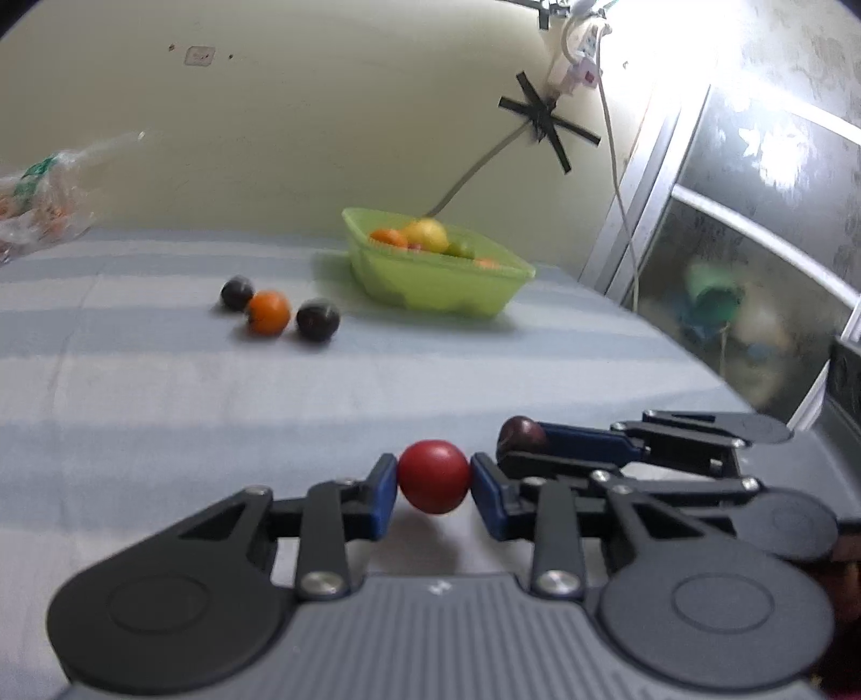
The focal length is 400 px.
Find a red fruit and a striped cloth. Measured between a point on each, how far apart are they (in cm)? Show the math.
Red fruit: pixel (431, 467), depth ≈ 14.1 cm
Striped cloth: pixel (141, 407), depth ≈ 16.0 cm
Difference across the image ≈ 14.8 cm
Depth difference = 16.0 - 14.1 = 1.9 cm
Distance = sqrt(difference across the image^2 + depth difference^2) = sqrt(14.8^2 + 1.9^2) = 14.9 cm
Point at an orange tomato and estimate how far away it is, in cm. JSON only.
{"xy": [267, 309], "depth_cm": 23.8}
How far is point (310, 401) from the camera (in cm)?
20.8
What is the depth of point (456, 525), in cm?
17.0
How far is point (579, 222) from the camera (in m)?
0.70
